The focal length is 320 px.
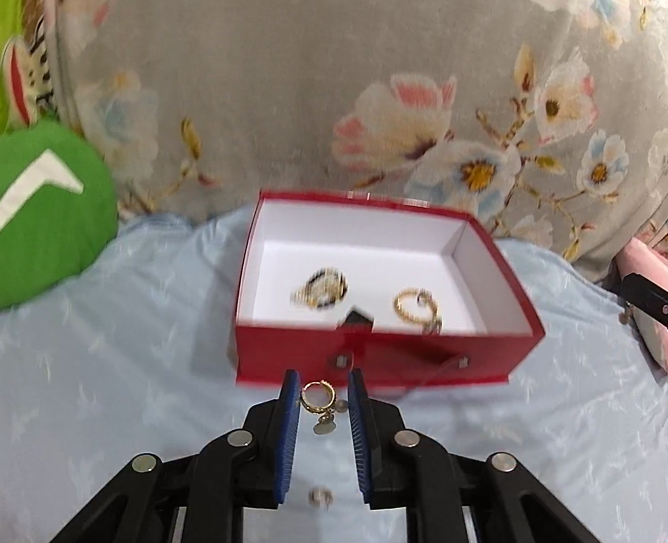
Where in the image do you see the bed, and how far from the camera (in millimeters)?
(89, 399), 230 millimeters

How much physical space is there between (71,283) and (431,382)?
51.3 cm

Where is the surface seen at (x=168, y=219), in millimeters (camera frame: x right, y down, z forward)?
(-288, -96, 502)

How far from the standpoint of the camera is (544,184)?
510 mm

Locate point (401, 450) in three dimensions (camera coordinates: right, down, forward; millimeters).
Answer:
(17, 45, 70)

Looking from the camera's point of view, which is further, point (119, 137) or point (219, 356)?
point (119, 137)

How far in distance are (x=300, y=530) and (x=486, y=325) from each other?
0.348m

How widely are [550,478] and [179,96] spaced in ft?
2.184

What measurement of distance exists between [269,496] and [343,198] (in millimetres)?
414

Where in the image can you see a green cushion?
(22, 217)

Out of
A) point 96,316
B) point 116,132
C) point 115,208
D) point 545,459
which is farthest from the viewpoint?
point 115,208

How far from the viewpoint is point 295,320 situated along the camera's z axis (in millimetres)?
368

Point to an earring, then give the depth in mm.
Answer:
(416,308), 413 mm

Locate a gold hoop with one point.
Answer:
(318,396)

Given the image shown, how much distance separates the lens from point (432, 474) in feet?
0.194

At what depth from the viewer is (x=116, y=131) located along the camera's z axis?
0.389m

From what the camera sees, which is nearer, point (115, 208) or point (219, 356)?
point (219, 356)

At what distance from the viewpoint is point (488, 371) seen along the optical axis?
32.5 cm

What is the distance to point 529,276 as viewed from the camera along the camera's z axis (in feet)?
1.679

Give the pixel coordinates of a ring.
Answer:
(323,290)

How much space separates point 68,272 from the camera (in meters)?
0.369

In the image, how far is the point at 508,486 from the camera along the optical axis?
0.051 meters
